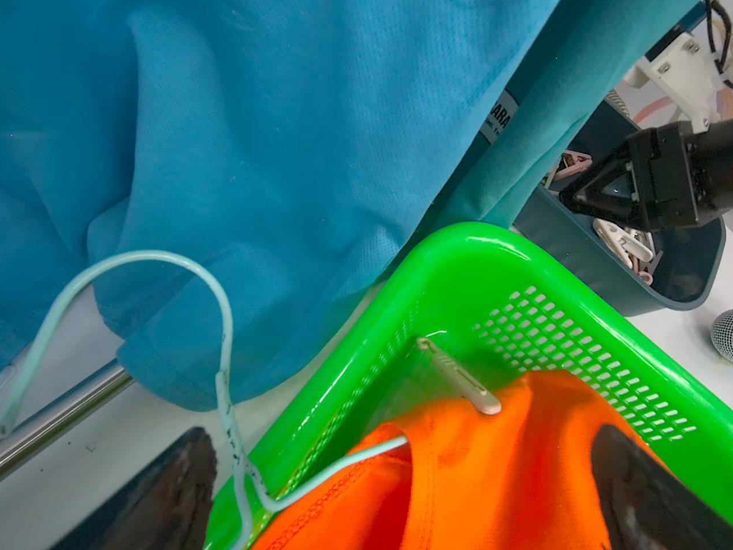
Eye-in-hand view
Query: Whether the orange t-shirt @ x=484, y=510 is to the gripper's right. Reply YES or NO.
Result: YES
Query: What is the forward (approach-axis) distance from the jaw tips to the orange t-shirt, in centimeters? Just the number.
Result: 5.7
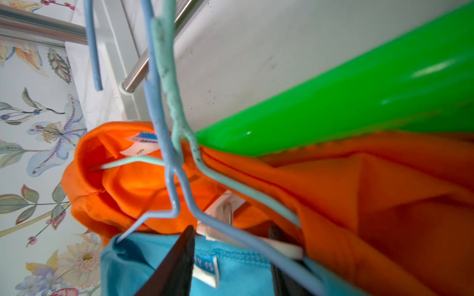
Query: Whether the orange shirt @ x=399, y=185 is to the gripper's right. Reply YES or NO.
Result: YES
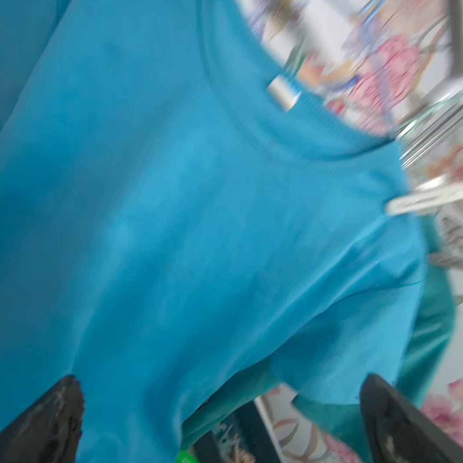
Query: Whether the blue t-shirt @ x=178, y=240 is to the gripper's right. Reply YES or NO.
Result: NO
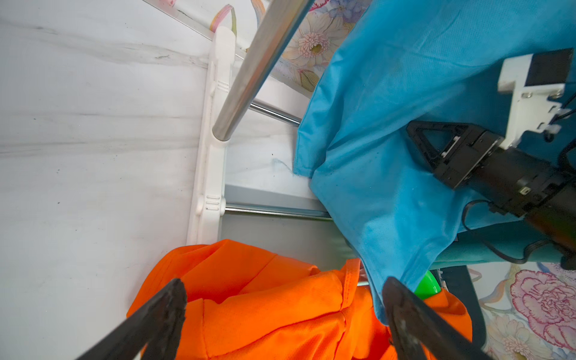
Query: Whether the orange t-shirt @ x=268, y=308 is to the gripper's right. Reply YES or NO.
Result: NO
